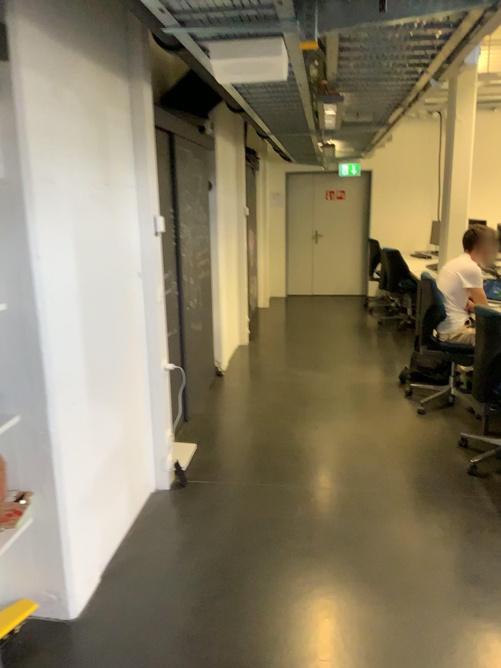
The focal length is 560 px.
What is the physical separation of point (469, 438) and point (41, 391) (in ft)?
8.74

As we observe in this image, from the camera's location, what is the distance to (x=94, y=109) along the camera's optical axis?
2.28 meters

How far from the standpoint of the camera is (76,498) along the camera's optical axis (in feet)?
7.06

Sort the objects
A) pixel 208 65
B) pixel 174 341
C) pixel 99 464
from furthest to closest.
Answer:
pixel 174 341 > pixel 99 464 > pixel 208 65

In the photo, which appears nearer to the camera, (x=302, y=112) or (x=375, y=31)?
(x=375, y=31)

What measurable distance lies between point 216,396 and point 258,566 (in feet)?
7.19

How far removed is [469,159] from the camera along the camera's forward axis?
4.53 meters

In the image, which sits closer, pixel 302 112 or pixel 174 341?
pixel 302 112

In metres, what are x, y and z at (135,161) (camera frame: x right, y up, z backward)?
(-0.57, 0.82, -2.77)

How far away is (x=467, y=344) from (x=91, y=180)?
9.69 ft

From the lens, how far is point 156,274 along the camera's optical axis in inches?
116

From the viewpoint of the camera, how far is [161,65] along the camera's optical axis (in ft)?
10.3

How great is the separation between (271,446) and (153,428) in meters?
1.00

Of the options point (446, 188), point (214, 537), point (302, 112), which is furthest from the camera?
point (446, 188)

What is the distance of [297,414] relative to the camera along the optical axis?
4.21 meters

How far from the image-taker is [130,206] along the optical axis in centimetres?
273

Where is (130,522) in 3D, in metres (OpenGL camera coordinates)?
(-0.59, -0.97, -2.78)

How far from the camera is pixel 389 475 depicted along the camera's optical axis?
128 inches

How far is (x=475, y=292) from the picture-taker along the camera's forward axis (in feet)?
13.1

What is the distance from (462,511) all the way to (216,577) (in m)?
1.31

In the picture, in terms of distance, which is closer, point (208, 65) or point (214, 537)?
point (208, 65)

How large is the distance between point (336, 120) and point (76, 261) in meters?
2.43

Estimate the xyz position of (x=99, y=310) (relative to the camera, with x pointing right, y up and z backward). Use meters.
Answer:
(-0.64, 0.07, -2.37)
